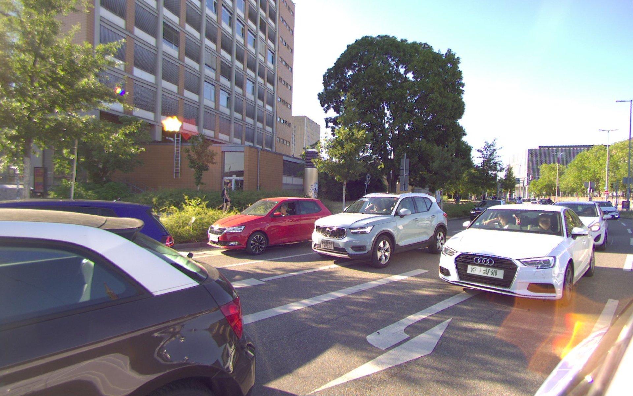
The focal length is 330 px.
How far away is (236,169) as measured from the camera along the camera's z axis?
30.4m

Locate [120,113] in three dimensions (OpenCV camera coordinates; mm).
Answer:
(-16984, -6866, 29016)

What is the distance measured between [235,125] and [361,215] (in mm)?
42984

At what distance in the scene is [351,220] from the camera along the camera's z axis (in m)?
7.04

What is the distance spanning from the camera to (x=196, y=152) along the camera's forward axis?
845 inches

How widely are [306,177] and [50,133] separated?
15942mm

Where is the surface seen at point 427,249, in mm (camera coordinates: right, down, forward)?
(3287, 1518, 9346)

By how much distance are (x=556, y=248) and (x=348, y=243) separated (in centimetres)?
351

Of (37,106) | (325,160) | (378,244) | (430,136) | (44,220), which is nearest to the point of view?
(44,220)

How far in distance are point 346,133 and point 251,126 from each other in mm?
38769

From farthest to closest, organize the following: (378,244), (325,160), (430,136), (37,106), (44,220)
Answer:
(430,136), (325,160), (37,106), (378,244), (44,220)

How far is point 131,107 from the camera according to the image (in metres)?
8.54

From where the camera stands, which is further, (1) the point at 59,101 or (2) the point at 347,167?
(2) the point at 347,167

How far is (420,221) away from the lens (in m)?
8.16

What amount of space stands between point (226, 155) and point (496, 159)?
25928mm

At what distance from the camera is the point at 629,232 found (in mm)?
14623

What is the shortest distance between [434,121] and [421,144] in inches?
137

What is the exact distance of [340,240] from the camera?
696 centimetres

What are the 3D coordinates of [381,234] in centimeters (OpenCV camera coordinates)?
(149, 84, 701)

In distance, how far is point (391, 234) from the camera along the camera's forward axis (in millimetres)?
7371

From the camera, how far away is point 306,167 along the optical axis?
2260 centimetres

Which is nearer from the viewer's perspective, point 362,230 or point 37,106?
point 362,230

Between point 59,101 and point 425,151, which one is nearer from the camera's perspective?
point 59,101
